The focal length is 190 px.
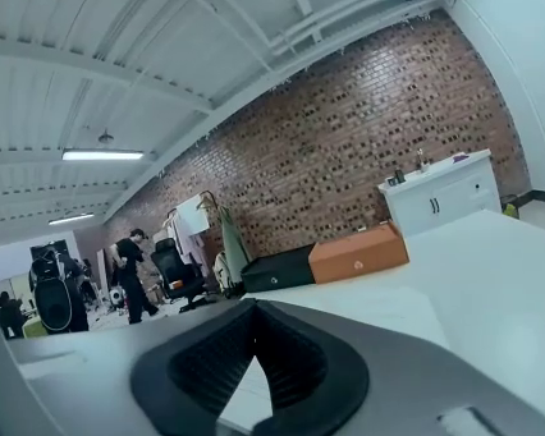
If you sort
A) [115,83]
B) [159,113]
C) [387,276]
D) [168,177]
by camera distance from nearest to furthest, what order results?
[387,276]
[115,83]
[159,113]
[168,177]

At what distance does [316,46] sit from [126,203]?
16.205 ft

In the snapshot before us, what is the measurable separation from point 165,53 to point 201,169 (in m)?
1.67

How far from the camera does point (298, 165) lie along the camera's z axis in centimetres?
219.1

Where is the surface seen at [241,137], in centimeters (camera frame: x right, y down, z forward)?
(-40.9, -107.3, 241.4)

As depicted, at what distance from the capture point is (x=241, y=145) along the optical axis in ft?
7.99

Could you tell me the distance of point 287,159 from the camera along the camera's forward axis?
222.8cm

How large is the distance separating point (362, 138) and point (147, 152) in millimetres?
3538

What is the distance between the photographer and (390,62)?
1541 mm

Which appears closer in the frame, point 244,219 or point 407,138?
point 407,138

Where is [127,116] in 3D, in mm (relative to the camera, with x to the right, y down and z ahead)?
(-1932, -1343, 1980)

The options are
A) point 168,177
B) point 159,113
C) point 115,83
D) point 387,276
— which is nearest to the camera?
point 387,276

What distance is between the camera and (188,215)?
246.8cm

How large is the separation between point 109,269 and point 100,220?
161.6 cm

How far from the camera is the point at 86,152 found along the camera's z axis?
1644mm

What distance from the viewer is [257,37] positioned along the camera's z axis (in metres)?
1.61

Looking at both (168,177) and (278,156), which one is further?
(168,177)

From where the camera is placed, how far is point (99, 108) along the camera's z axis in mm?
1561

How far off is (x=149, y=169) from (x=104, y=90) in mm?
2058

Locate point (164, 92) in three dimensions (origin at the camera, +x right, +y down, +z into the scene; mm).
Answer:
(-1219, -1428, 1750)

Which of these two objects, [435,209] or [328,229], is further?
[328,229]

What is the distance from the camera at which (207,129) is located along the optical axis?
2573 mm

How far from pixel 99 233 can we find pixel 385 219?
7794 mm
